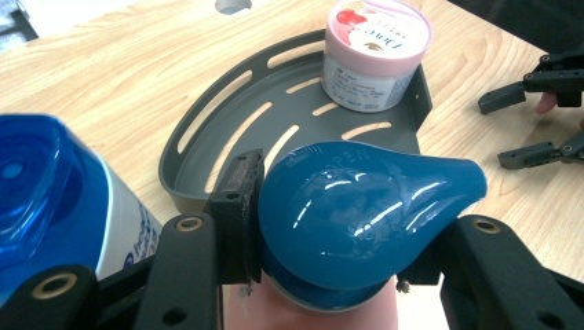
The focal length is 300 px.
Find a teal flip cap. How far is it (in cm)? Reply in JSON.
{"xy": [358, 206], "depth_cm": 7.3}
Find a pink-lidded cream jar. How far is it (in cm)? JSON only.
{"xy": [375, 52], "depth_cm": 25.3}
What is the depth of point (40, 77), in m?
0.32
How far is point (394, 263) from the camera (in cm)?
7.2
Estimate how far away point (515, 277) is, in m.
0.06
